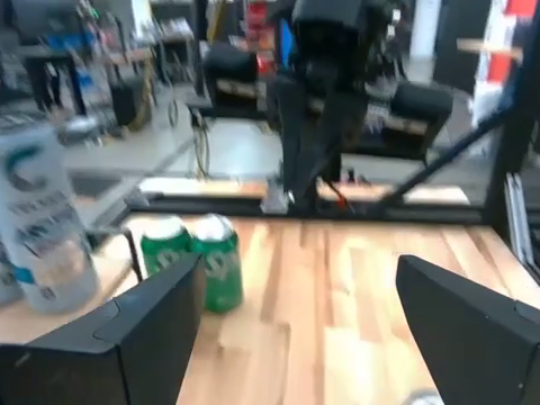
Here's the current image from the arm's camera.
distance the surface at (114,77) and the surface at (395,351)
Measure in m. Roughly is fine. Digits only. -> 4.7
I need the actual distance from the surface at (380,190) to the surface at (181,156), not the on-screen one. Measure in m. Roughly is fine. Digits only. -> 2.9
Out of the surface at (380,190) and the surface at (181,156), which is closer in? -> surface at (380,190)
Report the depth value at the surface at (110,35). Measure in m. Roughly is fine. Digits only. -> 4.5
How far into the scene is the surface at (105,97), counting from the camera in m? Roughly is fine. Digits only. -> 4.5
In terms of depth, which comes first from the camera: the surface at (53,146) or the surface at (395,351)? -> surface at (53,146)
Need depth of the surface at (114,77) from the camera. Measure in m. Roughly is fine. Digits only. -> 4.3
Calculate the distance from the surface at (53,146) to the surface at (105,97). Measure in m. Roughly is fine. Digits only. -> 4.8
